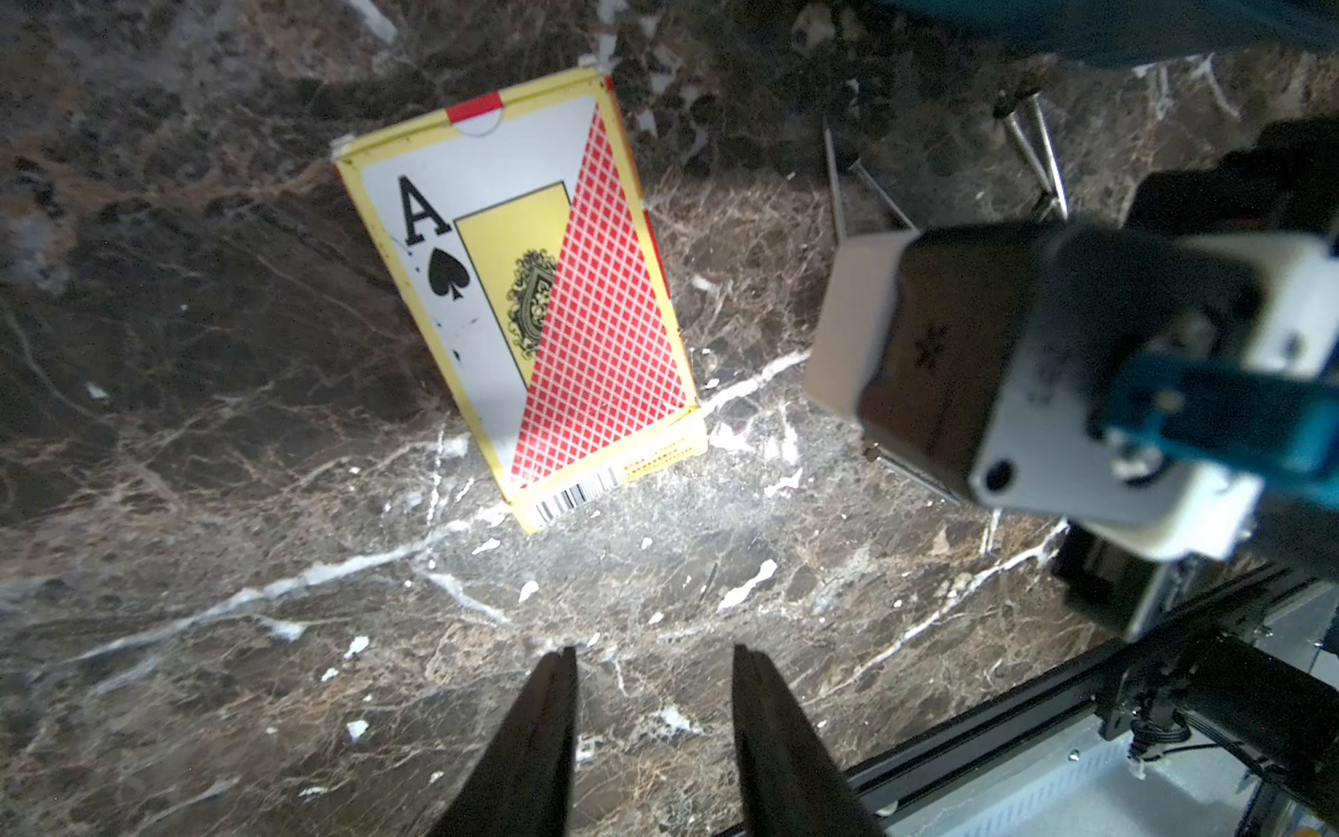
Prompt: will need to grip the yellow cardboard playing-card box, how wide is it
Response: My estimate is 6.4 cm.

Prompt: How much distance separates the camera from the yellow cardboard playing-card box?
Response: Around 11.4 cm.

